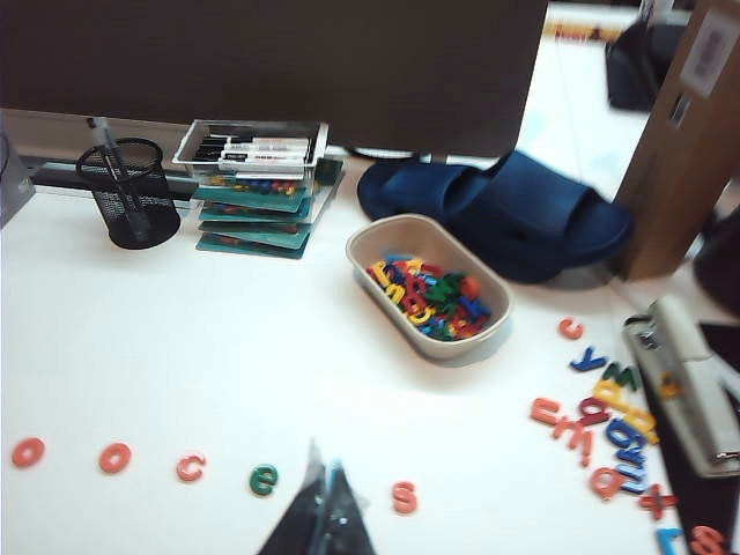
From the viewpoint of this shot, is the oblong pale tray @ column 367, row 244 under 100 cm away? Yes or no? yes
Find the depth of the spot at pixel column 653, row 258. Roughly 57.8 cm from the viewpoint.
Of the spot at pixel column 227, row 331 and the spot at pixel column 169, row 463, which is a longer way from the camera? The spot at pixel column 227, row 331, by depth.
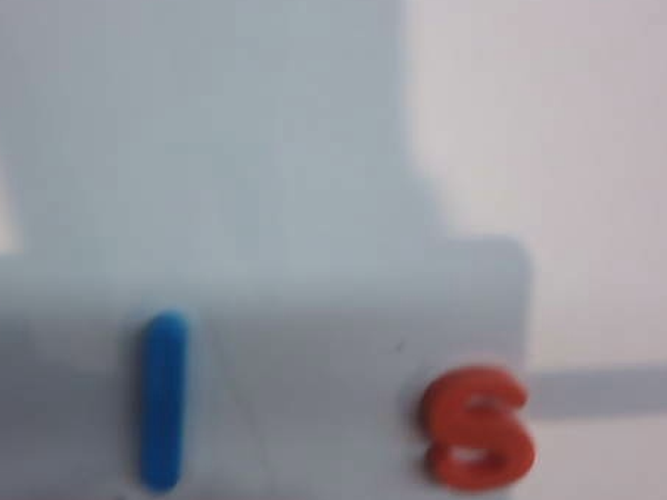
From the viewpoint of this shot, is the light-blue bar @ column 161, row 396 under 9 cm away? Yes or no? no
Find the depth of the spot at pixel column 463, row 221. Roughly 12.2 cm from the viewpoint.
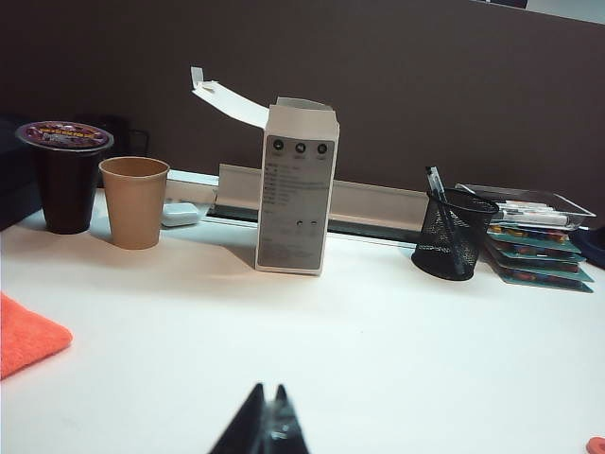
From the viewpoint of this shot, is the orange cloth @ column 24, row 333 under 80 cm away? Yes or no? yes
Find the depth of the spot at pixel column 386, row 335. Roughly 42.2 cm from the viewpoint.
